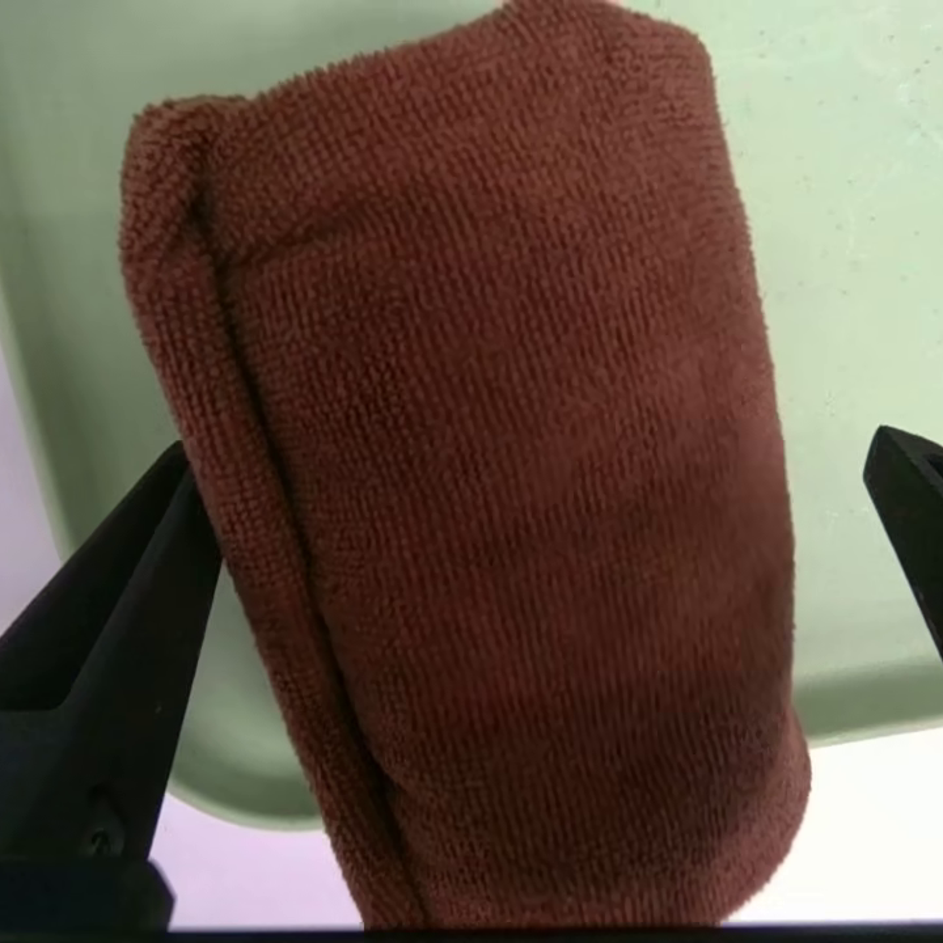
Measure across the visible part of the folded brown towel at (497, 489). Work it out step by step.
Real span ≈ 7.2 cm
Edge pixels: (222, 555), (779, 422)
Span in pixels = √((779 - 222)² + (555 - 422)²) = 573 px
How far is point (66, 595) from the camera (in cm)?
8.6
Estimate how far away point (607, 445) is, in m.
0.095
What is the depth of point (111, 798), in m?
0.079
